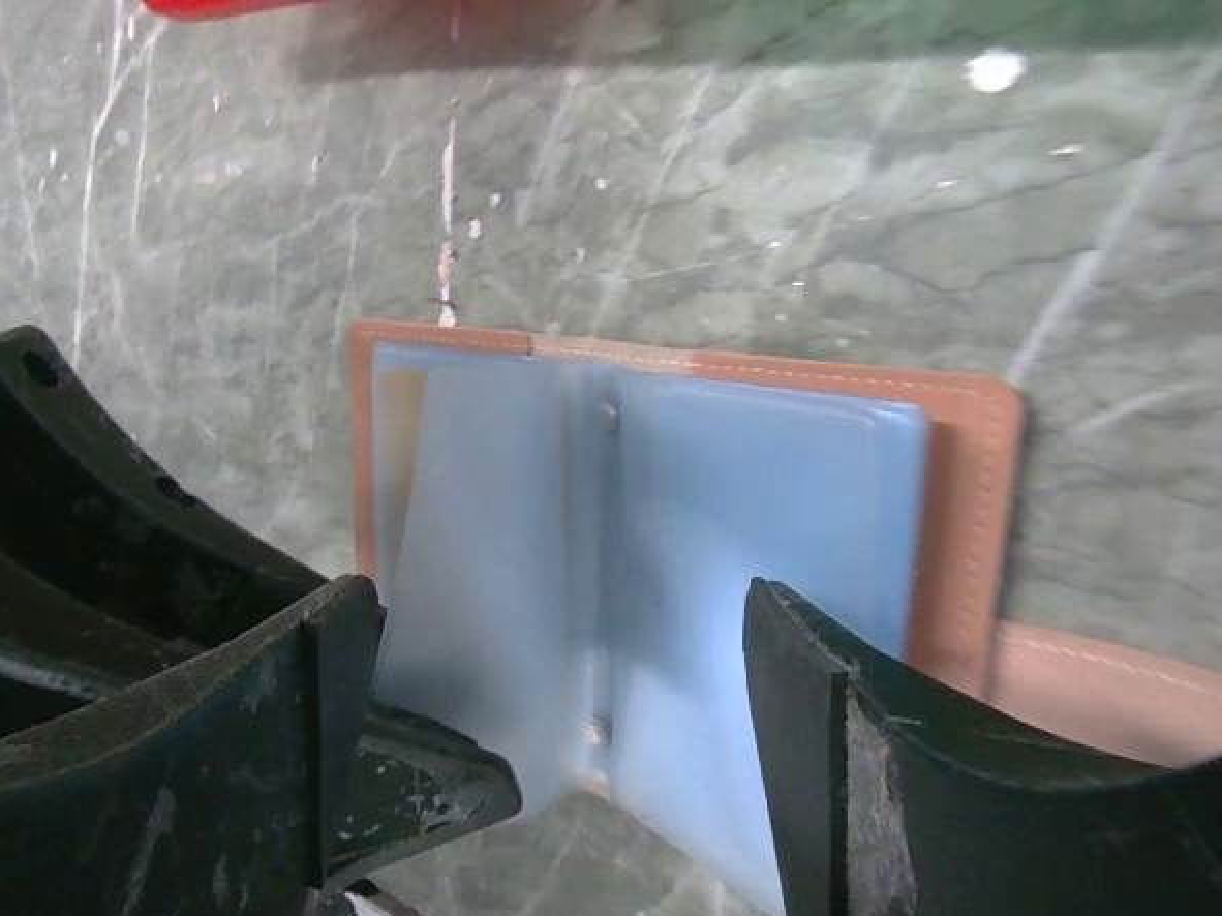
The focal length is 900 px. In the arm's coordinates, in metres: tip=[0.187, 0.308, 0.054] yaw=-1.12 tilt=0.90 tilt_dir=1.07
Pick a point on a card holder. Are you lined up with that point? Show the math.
Card holder: at (966, 466)
Spot straight below the gripper: (667, 563)
Error right in the image ≈ 0.052 m
Error up in the image ≈ 0.023 m
Image right, in the arm's axes = (cos(yaw), sin(yaw)) = (cos(-1.12), sin(-1.12)) = (0.436, -0.900)
Image up, in the arm's axes = (-sin(yaw), cos(yaw)) = (0.900, 0.436)
Move = error right · image right + error up · image up = 0.052 · (0.436, -0.900) + 0.023 · (0.900, 0.436) = (0.043, -0.037) m
New position = tip + move = (0.187, 0.308) + (0.043, -0.037) = (0.230, 0.271) m
Distance to move = √(0.043² + (-0.037)²) = 0.057 m
Lined up (within 0.02 m)? 0.057 ≥ 0.02, so no
